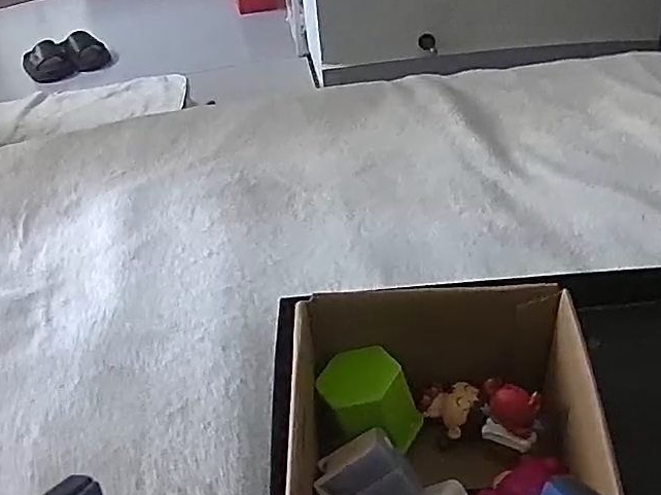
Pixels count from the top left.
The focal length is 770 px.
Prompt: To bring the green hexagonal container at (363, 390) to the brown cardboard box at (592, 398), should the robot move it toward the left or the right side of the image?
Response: right

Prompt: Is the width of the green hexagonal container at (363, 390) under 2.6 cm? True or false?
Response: false

